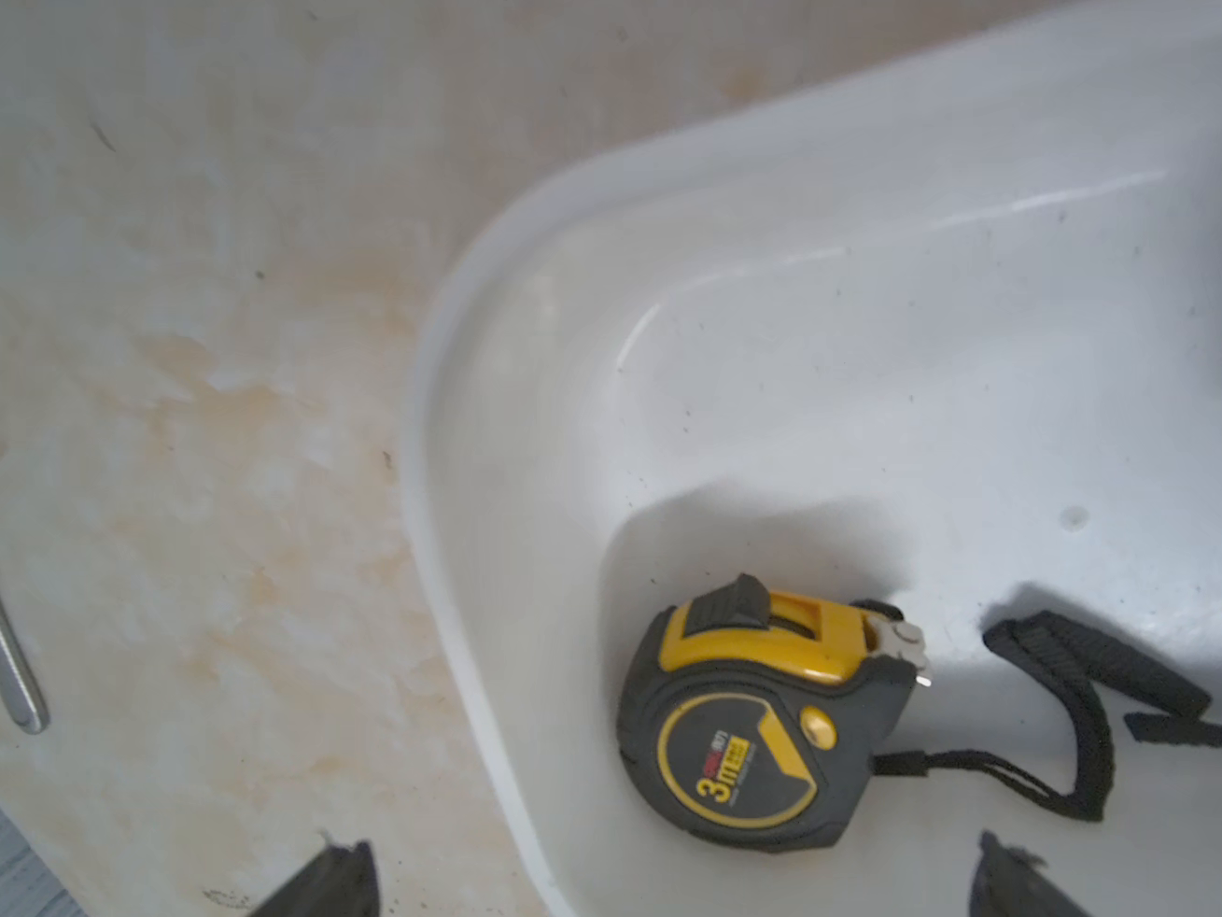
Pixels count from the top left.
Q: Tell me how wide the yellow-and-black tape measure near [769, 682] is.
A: 5.6 cm
